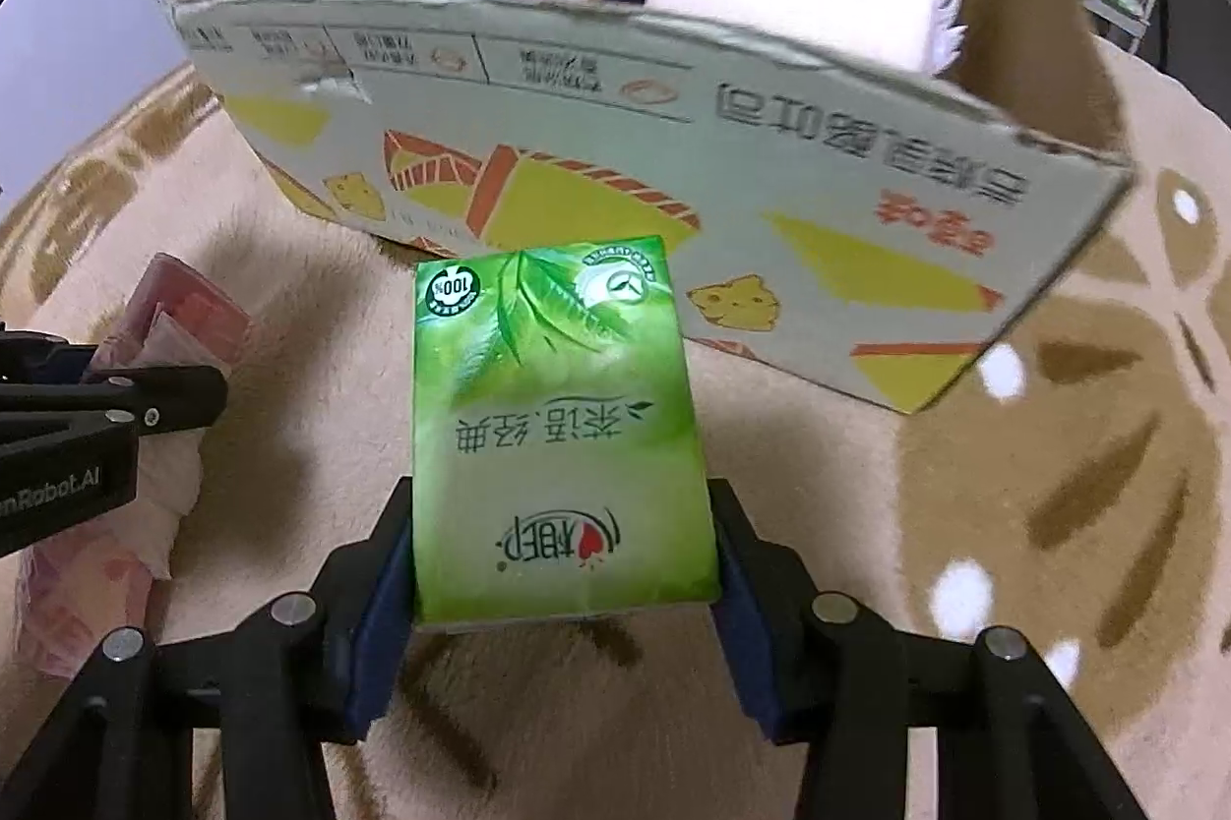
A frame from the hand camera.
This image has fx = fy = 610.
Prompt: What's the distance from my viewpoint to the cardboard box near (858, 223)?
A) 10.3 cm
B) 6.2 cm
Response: A)

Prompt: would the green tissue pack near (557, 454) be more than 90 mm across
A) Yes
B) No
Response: B)

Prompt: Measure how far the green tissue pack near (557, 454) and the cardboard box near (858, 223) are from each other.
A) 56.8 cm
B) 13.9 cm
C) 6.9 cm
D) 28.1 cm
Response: C)

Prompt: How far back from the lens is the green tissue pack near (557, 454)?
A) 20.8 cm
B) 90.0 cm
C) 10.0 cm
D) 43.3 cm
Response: C)

